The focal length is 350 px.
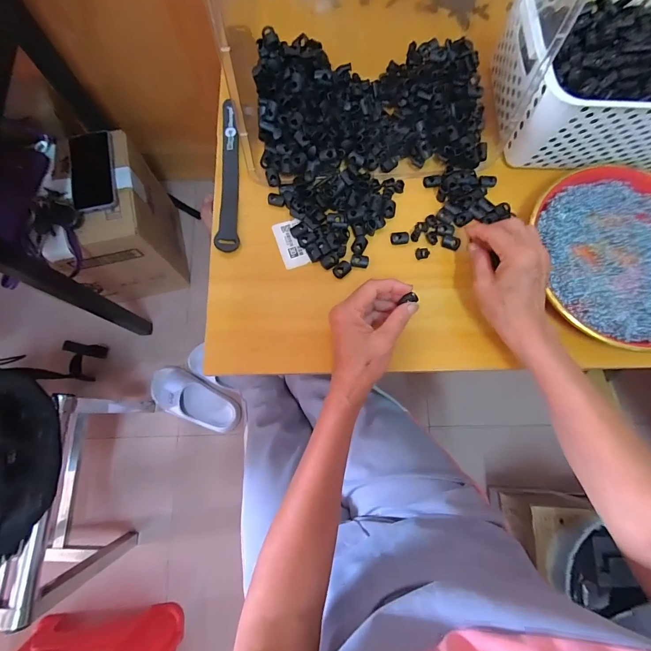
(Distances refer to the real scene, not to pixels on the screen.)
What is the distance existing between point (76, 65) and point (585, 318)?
0.96 meters

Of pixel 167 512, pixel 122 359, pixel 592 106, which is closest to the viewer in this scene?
pixel 592 106

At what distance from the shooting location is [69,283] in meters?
0.61

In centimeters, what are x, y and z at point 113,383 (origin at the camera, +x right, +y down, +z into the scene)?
(-54.4, 14.9, 89.9)

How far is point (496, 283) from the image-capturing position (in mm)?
338

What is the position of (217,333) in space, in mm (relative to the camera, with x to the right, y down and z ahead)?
(-115, 9, 373)

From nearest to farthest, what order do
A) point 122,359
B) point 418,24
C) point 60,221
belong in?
1. point 418,24
2. point 60,221
3. point 122,359

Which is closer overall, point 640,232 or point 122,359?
point 640,232

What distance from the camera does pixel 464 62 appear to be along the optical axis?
41.3cm

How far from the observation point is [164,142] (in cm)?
91.0

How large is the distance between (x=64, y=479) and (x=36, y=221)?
0.51 metres

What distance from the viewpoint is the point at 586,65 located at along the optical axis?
0.38 meters

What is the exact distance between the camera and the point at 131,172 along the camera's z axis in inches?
26.78

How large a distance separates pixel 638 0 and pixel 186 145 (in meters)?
0.93

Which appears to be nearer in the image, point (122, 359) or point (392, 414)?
point (392, 414)

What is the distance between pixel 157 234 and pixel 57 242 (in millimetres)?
176

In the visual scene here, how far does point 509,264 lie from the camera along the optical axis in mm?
323

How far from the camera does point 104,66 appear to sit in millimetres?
720

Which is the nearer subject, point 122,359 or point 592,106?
point 592,106

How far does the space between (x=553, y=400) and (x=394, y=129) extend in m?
0.36

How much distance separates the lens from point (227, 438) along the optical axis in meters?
0.89

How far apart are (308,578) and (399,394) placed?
23.98 inches

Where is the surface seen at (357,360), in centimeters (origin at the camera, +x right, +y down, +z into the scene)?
(3.0, 3.2, 32.4)
